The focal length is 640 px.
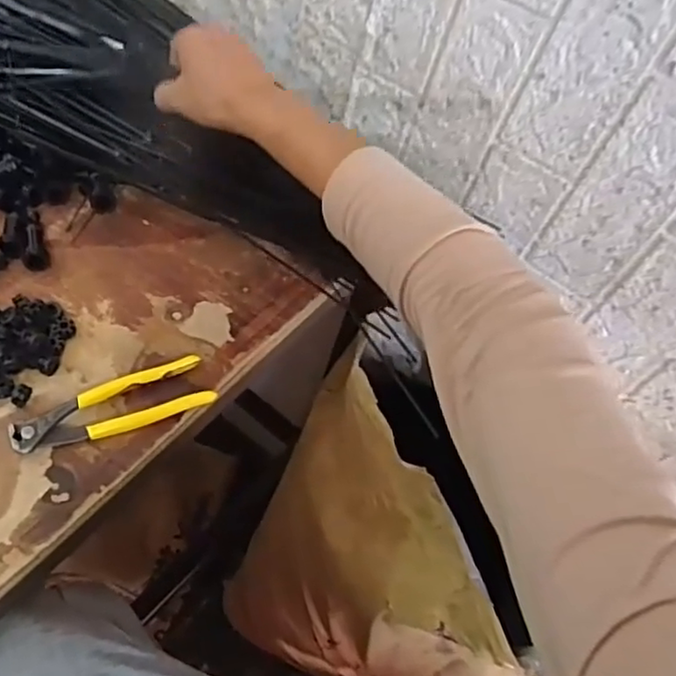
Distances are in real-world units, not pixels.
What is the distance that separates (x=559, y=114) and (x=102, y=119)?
15.85 inches

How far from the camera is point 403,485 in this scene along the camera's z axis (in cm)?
64.2

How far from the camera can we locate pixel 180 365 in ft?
1.744

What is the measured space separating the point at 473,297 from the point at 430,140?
31.4 cm

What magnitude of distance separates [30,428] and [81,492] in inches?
2.63

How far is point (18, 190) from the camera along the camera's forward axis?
58.4 centimetres

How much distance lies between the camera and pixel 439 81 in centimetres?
62.0

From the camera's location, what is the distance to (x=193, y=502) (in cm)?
116.0

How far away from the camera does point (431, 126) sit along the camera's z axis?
64.9 cm

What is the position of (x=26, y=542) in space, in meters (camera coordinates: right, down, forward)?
(-0.231, 0.152, 0.423)

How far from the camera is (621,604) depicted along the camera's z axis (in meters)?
0.258

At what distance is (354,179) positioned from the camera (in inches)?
17.20

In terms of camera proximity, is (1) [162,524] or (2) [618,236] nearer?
(2) [618,236]

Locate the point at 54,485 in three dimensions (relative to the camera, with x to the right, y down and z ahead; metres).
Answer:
(-0.221, 0.115, 0.452)

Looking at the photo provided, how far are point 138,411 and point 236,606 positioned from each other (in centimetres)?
69.2

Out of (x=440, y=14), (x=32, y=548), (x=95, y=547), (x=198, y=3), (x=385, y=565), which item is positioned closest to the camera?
(x=32, y=548)

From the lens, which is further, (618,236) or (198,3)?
(198,3)

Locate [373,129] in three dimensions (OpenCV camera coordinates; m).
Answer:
(0.024, -0.204, 0.691)

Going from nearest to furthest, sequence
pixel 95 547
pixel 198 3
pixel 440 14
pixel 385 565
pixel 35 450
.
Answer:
pixel 35 450, pixel 440 14, pixel 385 565, pixel 198 3, pixel 95 547

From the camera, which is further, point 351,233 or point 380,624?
point 380,624

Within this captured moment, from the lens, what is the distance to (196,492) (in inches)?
45.89

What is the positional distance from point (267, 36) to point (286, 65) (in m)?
0.034
